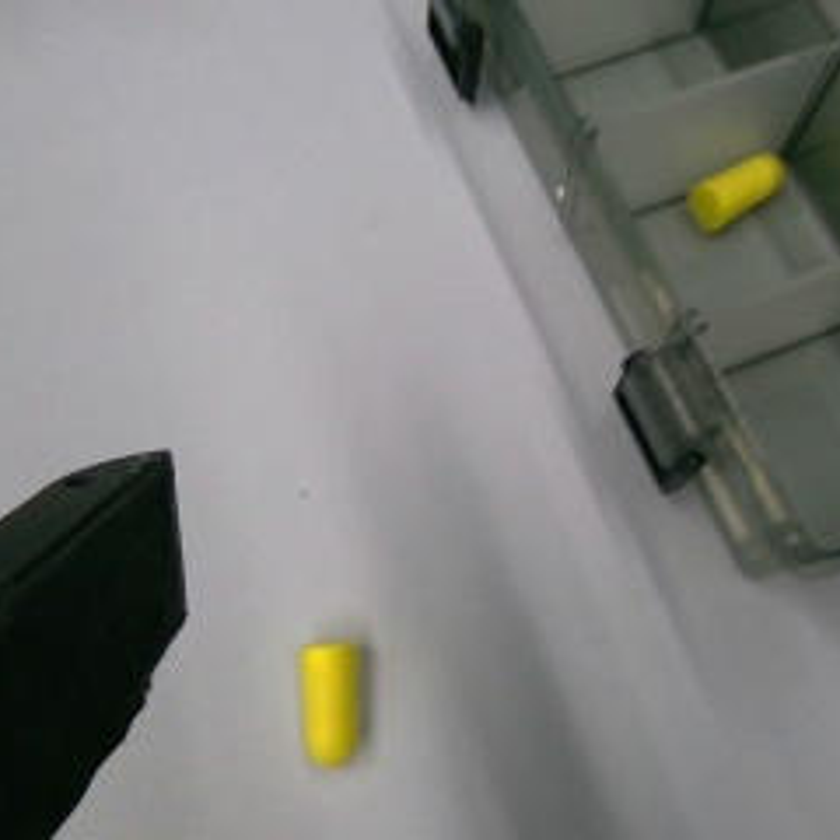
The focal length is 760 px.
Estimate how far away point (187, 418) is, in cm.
18.4
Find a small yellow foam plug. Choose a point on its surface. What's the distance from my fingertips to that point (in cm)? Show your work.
Where the fingertips would meet: at (535, 464), depth ≈ 11.2 cm
Small yellow foam plug: at (729, 190), depth ≈ 18.6 cm
Forward = object depth - fingertip depth = 18.6 - 11.2 = 7.4 cm
Right of the fingertips ≈ 5.4 cm
Down from the fingertips ≈ -6.3 cm
Distance = √(forward² + right² + down²) = √(7.4² + 5.4² + (-6.3)²) = 11.1 cm
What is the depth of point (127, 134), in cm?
21.0
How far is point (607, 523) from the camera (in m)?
0.175
